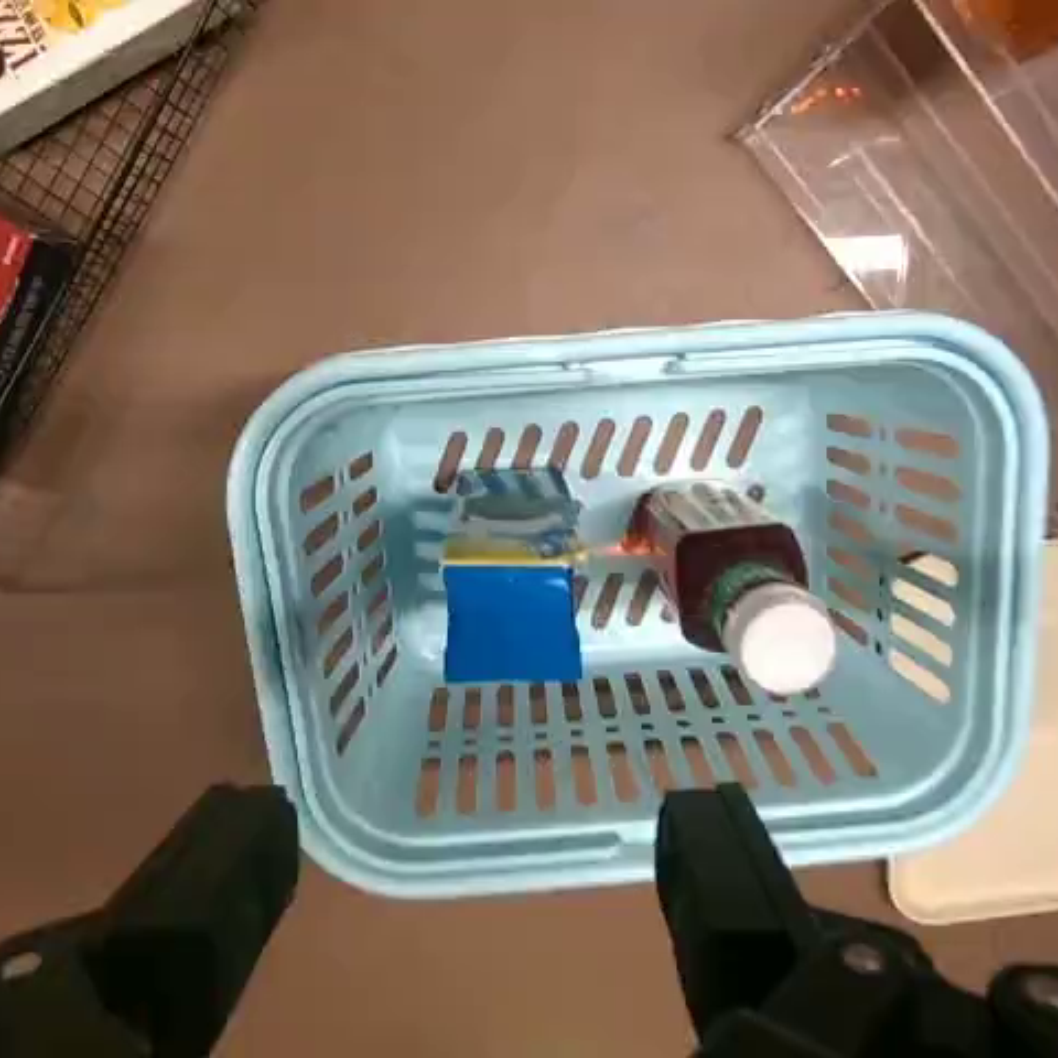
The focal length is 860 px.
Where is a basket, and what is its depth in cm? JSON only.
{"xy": [887, 428], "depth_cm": 41.7}
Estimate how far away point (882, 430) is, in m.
0.42
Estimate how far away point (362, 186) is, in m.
0.47
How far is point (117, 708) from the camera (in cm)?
54.1
